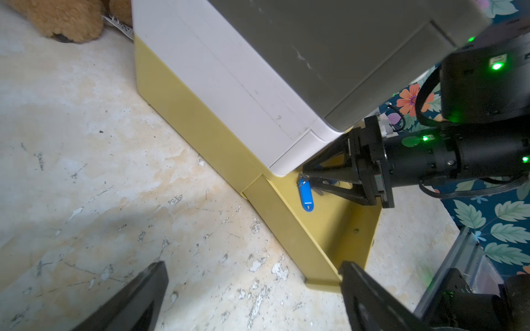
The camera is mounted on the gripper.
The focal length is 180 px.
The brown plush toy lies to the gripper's left.
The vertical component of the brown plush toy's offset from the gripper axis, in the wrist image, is 5.1 inches up.
